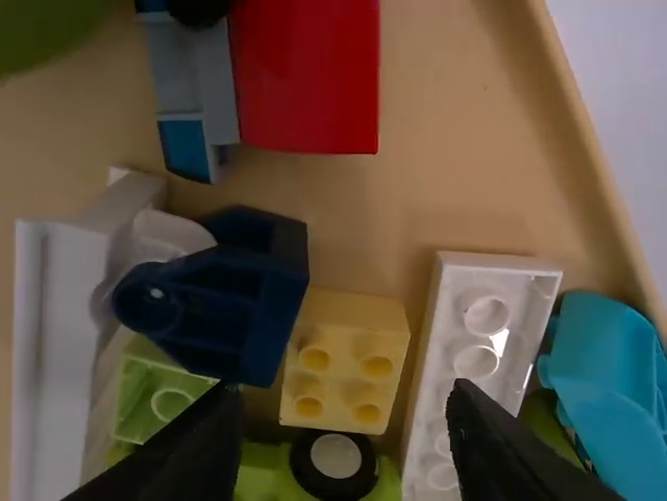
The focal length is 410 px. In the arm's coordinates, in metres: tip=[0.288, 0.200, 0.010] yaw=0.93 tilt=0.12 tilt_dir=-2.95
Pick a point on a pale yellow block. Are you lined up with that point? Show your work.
Pale yellow block: pixel (344, 360)
Spot straight below the gripper: (349, 358)
Error right in the image ≈ -0.002 m
Error up in the image ≈ 0.000 m
Image right, in the arm's axes = (cos(yaw), sin(yaw)) = (cos(0.93), sin(0.93)) = (0.598, 0.802)
Image up, in the arm's axes = (-sin(yaw), cos(yaw)) = (-0.802, 0.598)
Move = error right × image right + error up × image up = -0.002 × (0.598, 0.802) + 0.000 × (-0.802, 0.598) = (-0.001, -0.002) m
Goal = tip + move = (0.288, 0.200) + (-0.001, -0.002) = (0.287, 0.198) m
Distance to move = √((-0.001)² + (-0.002)²) = 0.002 m
Lined up (within 0.02 m)? 0.002 < 0.02, so yes
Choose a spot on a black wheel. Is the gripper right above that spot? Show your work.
Black wheel: pixel (334, 463)
Spot straight below the gripper: (349, 358)
Error right in the image ≈ -0.006 m
Error up in the image ≈ -0.044 m
Image right, in the arm's axes = (cos(yaw), sin(yaw)) = (cos(0.93), sin(0.93)) = (0.598, 0.802)
Image up, in the arm's axes = (-sin(yaw), cos(yaw)) = (-0.802, 0.598)
Move = error right × image right + error up × image up = -0.006 × (0.598, 0.802) + (-0.044) × (-0.802, 0.598) = (0.032, -0.031) m
Goal = tip + move = (0.288, 0.200) + (0.032, -0.031) = (0.320, 0.169) m
Distance to move = √(0.032² + (-0.031)²) = 0.045 m
Lined up (within 0.02 m)? 0.045 ≥ 0.02, so no
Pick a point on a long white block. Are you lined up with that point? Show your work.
Long white block: pixel (474, 360)
Spot straight below the gripper: (349, 358)
Error right in the image ≈ 0.037 m
Error up in the image ≈ -0.009 m
Image right, in the arm's axes = (cos(yaw), sin(yaw)) = (cos(0.93), sin(0.93)) = (0.598, 0.802)
Image up, in the arm's axes = (-sin(yaw), cos(yaw)) = (-0.802, 0.598)
Move = error right × image right + error up × image up = 0.037 × (0.598, 0.802) + (-0.009) × (-0.802, 0.598) = (0.029, 0.024) m
Goal = tip + move = (0.288, 0.200) + (0.029, 0.024) = (0.317, 0.224) m
Distance to move = √(0.029² + 0.024²) = 0.038 m
Lined up (within 0.02 m)? 0.038 ≥ 0.02, so no
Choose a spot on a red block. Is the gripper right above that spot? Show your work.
Red block: pixel (307, 78)
Spot straight below the gripper: (349, 358)
Error right in the image ≈ -0.008 m
Error up in the image ≈ 0.070 m
Image right, in the arm's axes = (cos(yaw), sin(yaw)) = (cos(0.93), sin(0.93)) = (0.598, 0.802)
Image up, in the arm's axes = (-sin(yaw), cos(yaw)) = (-0.802, 0.598)
Move = error right × image right + error up × image up = -0.008 × (0.598, 0.802) + 0.070 × (-0.802, 0.598) = (-0.061, 0.035) m
Goal = tip + move = (0.288, 0.200) + (-0.061, 0.035) = (0.227, 0.235) m
Distance to move = √((-0.061)² + 0.035²) = 0.070 m
Lined up (within 0.02 m)? 0.070 ≥ 0.02, so no
